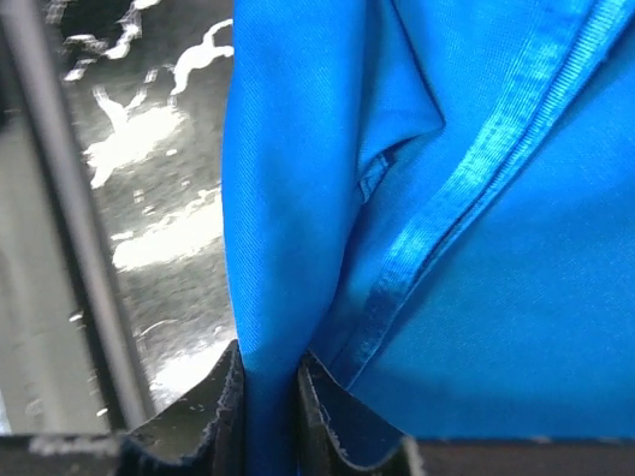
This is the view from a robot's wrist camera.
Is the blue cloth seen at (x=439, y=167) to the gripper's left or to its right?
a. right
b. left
a.
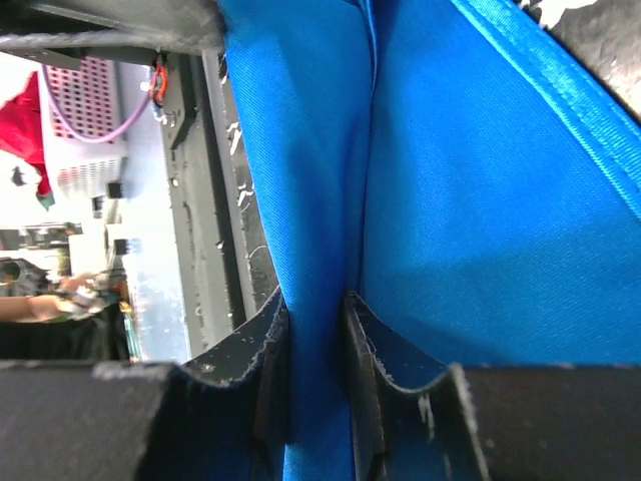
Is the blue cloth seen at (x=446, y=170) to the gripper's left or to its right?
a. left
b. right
b.
